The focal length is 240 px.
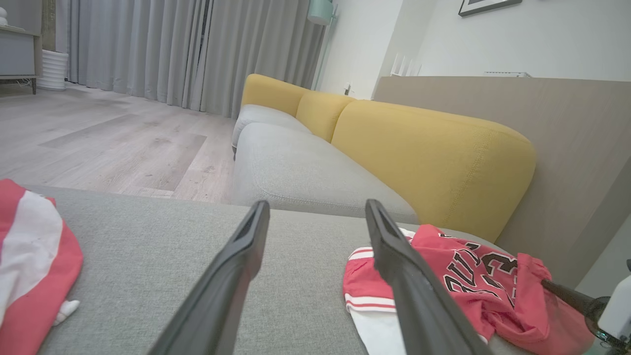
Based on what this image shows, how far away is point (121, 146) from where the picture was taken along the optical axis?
1439mm

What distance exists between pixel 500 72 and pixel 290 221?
1452 mm

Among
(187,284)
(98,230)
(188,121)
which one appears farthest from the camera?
(188,121)

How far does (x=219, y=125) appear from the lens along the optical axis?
274.8 centimetres

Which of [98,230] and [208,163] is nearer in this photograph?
[98,230]

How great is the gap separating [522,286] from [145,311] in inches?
17.71

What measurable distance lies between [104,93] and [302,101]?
2260 mm

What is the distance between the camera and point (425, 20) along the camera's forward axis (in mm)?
1784

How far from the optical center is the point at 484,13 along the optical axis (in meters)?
1.381

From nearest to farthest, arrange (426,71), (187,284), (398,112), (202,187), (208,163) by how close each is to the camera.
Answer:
(187,284), (398,112), (202,187), (208,163), (426,71)

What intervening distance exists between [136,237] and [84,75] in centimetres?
379.1

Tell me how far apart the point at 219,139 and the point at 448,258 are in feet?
7.181

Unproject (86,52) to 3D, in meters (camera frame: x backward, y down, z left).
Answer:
(-2.642, -1.592, 2.661)

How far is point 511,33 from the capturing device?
47.74 inches

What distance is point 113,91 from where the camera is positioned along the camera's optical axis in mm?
2880

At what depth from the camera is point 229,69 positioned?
125.17 inches

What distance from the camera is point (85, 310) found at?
0.179 m

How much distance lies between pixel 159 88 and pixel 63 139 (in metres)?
2.062

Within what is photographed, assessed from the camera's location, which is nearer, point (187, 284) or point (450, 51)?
point (187, 284)

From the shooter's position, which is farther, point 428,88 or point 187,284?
point 428,88

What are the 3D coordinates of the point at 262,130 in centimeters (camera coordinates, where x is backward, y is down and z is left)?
(-125.7, -30.5, 28.0)

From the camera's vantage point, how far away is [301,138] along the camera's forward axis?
4.331ft

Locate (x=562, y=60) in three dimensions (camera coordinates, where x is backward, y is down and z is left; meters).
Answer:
(-0.986, -0.562, -1.078)
